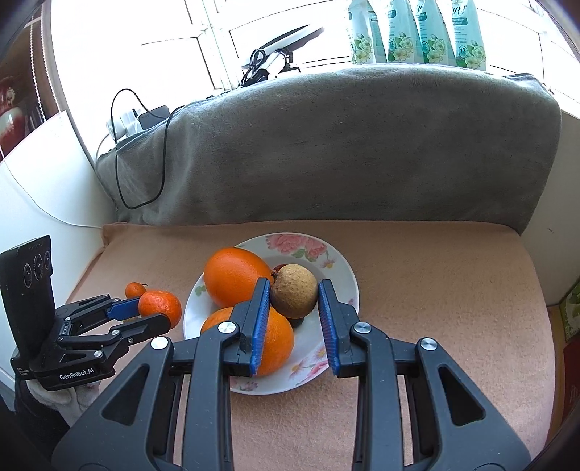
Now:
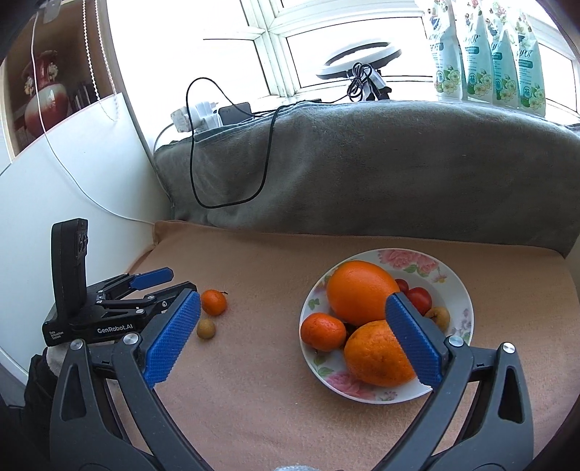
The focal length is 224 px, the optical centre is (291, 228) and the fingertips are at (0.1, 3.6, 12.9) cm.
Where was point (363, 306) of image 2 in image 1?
[224, 293]
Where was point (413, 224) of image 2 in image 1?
[307, 205]
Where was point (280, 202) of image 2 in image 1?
[180, 197]
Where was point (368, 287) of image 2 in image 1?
[227, 273]
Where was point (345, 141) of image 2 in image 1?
[215, 132]
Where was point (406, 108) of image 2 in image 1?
[271, 86]
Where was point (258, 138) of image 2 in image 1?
[158, 141]
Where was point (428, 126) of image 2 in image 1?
[291, 100]
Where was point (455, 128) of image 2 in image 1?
[325, 95]
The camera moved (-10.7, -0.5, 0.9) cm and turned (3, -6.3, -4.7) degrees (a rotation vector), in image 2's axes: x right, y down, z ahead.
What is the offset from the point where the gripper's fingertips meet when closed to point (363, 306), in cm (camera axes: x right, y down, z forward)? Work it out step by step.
Same point in image 1: (224, 293)
Lens distortion: too large to triangulate
Estimated depth ≈ 18.4 cm
Right of the camera ≈ 6.4 cm
Down from the camera ≈ 6.9 cm
Offset = (right, down, depth) − fingertips = (6.4, 6.9, 18.4) − (0.1, 3.6, 12.9) = (6.3, 3.3, 5.5) cm
Would closing now pinch that exact spot? no
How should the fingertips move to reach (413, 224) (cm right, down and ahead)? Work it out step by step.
Same point in image 1: (307, 205)
Lens distortion: too large to triangulate
Estimated depth ≈ 26.0 cm
Right of the camera ≈ 15.8 cm
Down from the camera ≈ -0.6 cm
Offset = (right, down, depth) − fingertips = (15.8, -0.6, 26.0) − (0.1, 3.6, 12.9) = (15.7, -4.2, 13.1) cm
Would closing now pinch that exact spot? no
